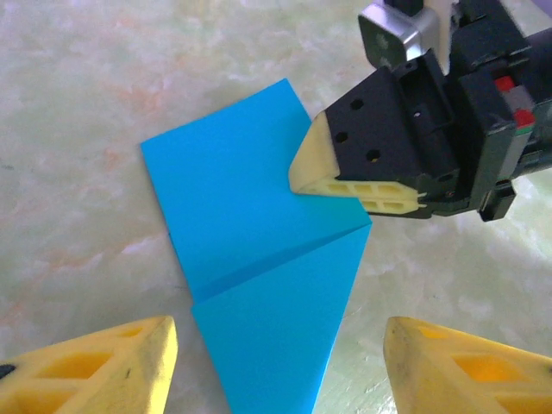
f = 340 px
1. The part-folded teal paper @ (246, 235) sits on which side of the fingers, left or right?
left
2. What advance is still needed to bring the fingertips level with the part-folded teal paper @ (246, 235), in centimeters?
7.7
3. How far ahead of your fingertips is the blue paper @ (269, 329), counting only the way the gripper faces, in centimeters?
3.9
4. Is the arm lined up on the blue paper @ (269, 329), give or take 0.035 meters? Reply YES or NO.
NO
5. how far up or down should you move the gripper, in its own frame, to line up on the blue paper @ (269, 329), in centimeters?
down 5.2
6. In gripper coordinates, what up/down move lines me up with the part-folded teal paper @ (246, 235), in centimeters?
down 2.6
